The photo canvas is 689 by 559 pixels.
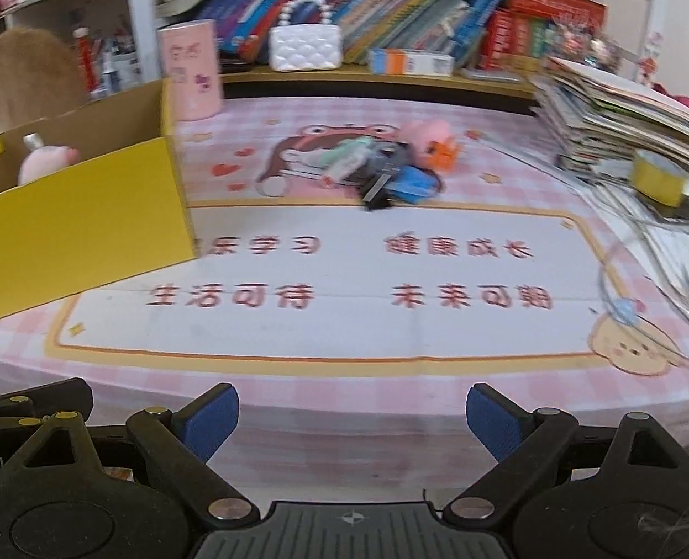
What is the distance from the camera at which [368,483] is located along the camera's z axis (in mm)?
269

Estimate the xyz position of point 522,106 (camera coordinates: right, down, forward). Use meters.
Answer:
(0.335, -0.329, 0.678)

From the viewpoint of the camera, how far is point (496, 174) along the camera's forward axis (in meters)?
0.476

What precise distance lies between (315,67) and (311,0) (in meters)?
0.133

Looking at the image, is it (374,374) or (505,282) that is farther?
(505,282)

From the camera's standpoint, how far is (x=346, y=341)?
285mm

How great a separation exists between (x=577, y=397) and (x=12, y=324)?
470 mm

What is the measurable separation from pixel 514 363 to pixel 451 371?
0.048 m

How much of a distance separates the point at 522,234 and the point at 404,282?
14.8 cm

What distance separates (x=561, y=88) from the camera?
0.569 metres

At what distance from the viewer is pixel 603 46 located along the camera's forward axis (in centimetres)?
59.5

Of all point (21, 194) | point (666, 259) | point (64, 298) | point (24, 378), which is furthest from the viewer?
point (666, 259)

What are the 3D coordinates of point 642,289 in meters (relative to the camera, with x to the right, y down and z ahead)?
(0.291, 0.008, 0.327)

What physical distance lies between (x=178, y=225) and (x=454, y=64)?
0.632 metres

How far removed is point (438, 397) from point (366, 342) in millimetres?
64

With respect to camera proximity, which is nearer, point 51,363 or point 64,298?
point 51,363

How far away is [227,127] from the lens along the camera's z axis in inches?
22.61

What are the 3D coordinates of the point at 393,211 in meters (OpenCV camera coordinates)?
(0.049, -0.068, 0.404)

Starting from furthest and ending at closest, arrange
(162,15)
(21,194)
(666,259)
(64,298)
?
(162,15), (666,259), (64,298), (21,194)

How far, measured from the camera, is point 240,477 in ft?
0.939

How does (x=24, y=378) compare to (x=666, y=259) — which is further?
(x=666, y=259)

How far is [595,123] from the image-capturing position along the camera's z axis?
0.463 meters

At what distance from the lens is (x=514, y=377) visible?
263 mm
